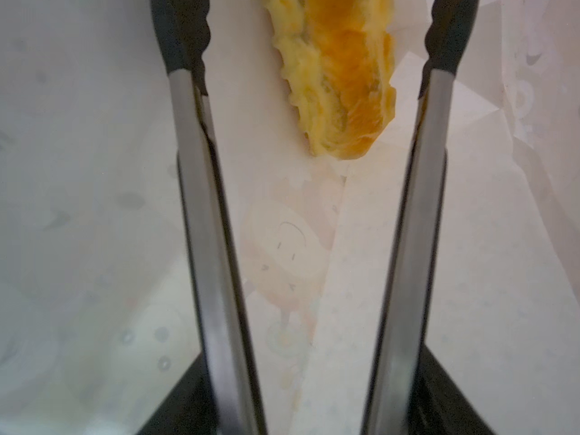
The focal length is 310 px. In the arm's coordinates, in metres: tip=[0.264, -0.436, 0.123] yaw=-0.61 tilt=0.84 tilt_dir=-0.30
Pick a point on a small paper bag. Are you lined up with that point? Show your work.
Small paper bag: pixel (31, 151)
Going straight down, the gripper lands at: (171, 243)
Error right in the image: about -0.047 m
Error up in the image: about 0.053 m
Image right, in the arm's axes = (cos(yaw), sin(yaw)) = (cos(-0.61), sin(-0.61)) = (0.820, -0.573)
Image up, in the arm's axes = (-sin(yaw), cos(yaw)) = (0.573, 0.820)
Move = error right * image right + error up * image up = -0.047 * (0.820, -0.573) + 0.053 * (0.573, 0.820) = (-0.008, 0.070) m
New position = tip + move = (0.264, -0.436) + (-0.008, 0.070) = (0.256, -0.366) m
Length of the move = sqrt((-0.008)^2 + 0.070^2) = 0.070 m
Lined up (within 0.02 m)? 0.070 >= 0.02, so no
